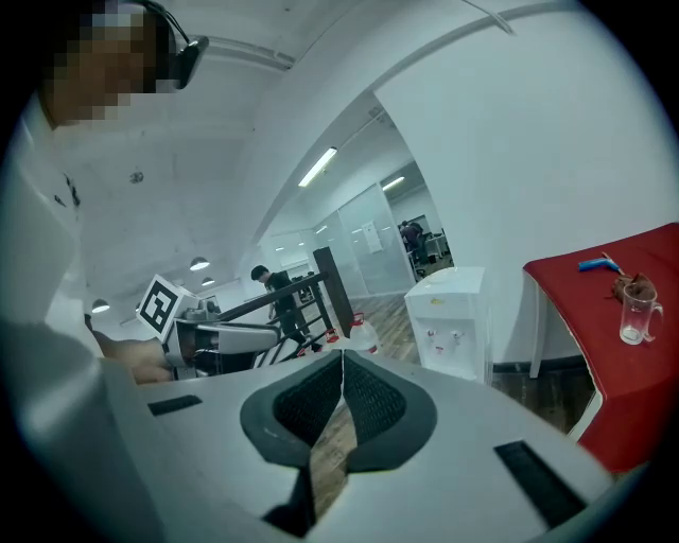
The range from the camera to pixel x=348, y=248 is 389 centimeters.
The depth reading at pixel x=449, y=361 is 57 centimeters.
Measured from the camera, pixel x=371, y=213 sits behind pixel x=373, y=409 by 319 centimeters.
